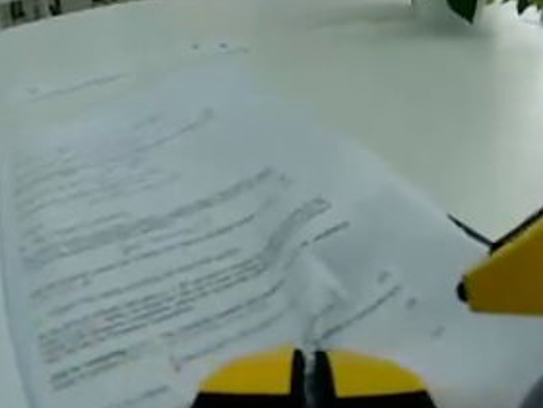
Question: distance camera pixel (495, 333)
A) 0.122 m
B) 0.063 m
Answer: A

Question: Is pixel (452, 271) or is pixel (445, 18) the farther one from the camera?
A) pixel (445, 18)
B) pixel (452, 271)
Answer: A

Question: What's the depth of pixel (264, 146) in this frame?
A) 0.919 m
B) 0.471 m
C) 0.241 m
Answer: C

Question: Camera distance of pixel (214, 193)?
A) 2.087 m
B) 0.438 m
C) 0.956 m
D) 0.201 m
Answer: D

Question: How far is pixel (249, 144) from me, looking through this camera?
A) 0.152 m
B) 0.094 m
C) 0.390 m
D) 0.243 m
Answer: D

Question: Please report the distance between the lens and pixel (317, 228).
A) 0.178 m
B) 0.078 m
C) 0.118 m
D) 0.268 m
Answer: A

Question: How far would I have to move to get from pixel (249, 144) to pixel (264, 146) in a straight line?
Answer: 0.010 m

